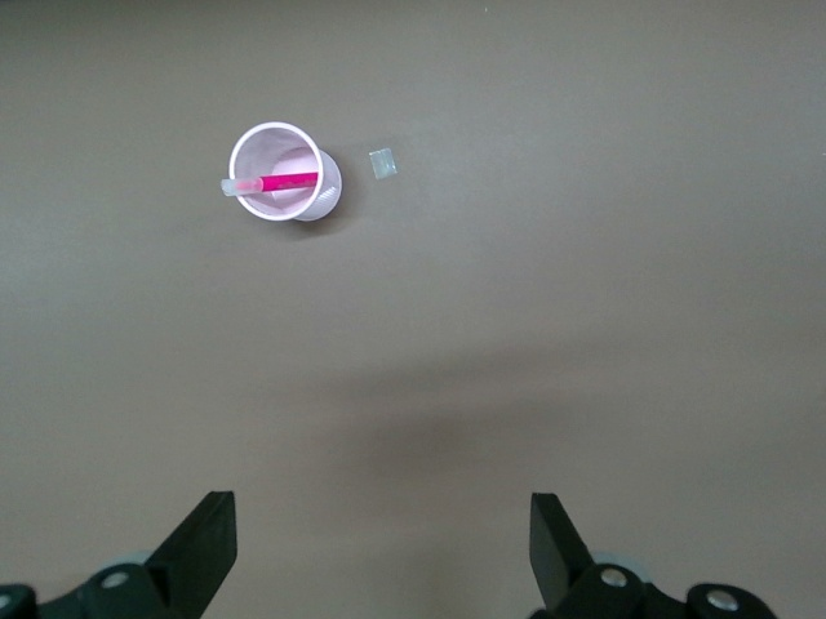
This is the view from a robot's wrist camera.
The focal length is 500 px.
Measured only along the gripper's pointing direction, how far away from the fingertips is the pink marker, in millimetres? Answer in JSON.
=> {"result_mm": 336}
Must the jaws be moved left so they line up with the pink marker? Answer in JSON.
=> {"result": true}
